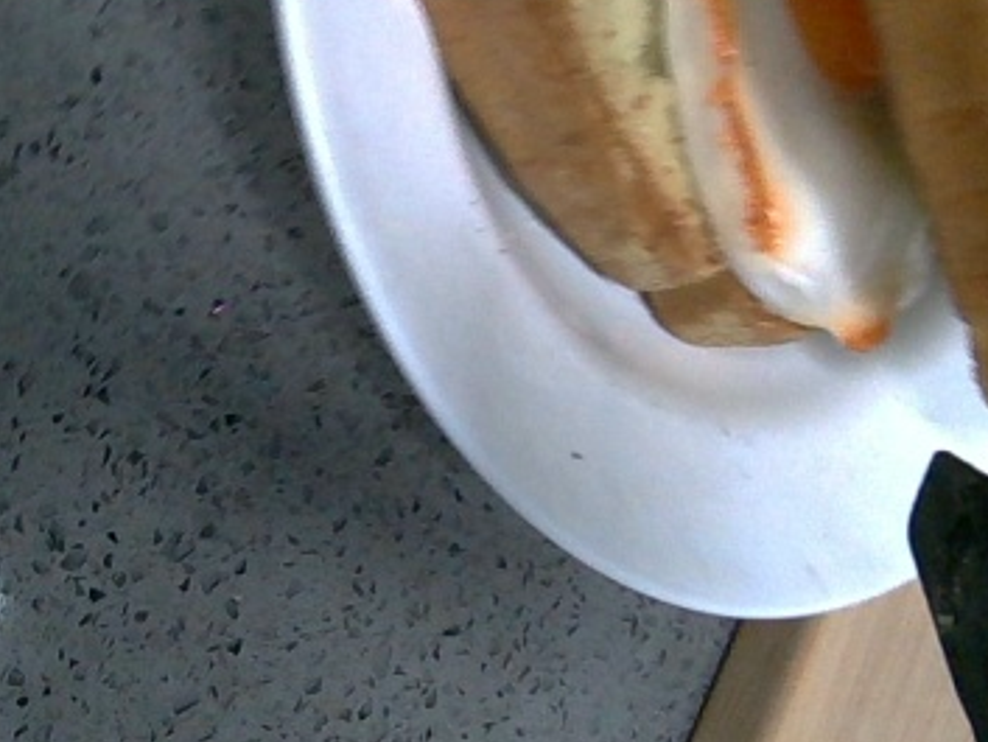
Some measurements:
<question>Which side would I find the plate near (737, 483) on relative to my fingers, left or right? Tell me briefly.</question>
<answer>Confirmed: right.</answer>
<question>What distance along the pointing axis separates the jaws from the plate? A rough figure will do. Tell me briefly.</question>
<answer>Approximately 6 cm.</answer>
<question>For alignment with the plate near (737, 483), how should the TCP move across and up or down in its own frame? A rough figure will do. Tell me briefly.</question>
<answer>Shift 5 cm to the right and 5 cm down.</answer>
